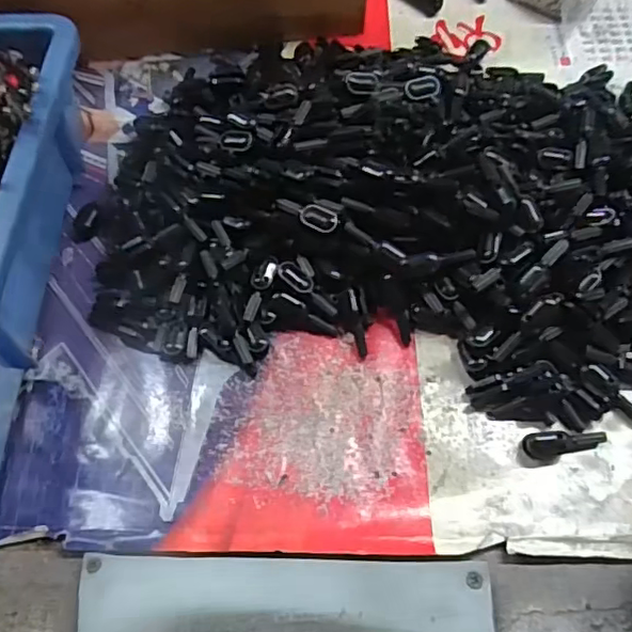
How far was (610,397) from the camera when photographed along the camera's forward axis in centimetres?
34.4

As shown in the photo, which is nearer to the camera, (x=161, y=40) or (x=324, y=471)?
(x=324, y=471)

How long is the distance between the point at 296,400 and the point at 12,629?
185 millimetres

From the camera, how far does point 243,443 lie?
0.334 meters

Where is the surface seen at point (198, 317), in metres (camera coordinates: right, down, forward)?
(-0.071, 0.001, 0.363)

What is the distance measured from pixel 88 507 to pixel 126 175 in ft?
0.727

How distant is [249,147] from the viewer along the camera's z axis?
0.377 m

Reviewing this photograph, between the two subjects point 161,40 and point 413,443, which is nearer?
point 413,443

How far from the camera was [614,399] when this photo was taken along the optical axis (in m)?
0.343

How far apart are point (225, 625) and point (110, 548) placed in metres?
0.071

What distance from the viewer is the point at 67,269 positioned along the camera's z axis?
0.393 metres

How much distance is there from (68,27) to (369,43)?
22.6 centimetres

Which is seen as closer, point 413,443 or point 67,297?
point 413,443

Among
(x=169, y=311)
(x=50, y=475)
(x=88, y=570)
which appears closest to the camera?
(x=88, y=570)

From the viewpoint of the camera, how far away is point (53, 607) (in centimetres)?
29.4

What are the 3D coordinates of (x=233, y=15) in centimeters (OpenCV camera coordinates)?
(-6.3, -22.7, 47.4)

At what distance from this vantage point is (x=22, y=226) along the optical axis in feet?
1.070

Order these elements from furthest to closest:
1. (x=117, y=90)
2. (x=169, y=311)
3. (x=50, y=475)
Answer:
1. (x=117, y=90)
2. (x=169, y=311)
3. (x=50, y=475)

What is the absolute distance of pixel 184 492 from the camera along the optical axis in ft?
1.049

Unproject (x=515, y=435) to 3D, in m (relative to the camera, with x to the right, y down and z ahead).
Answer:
(0.109, 0.066, 0.339)

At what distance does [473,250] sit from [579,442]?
11.9 cm

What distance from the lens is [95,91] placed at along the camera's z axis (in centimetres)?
46.7

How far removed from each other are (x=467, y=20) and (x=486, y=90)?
108mm
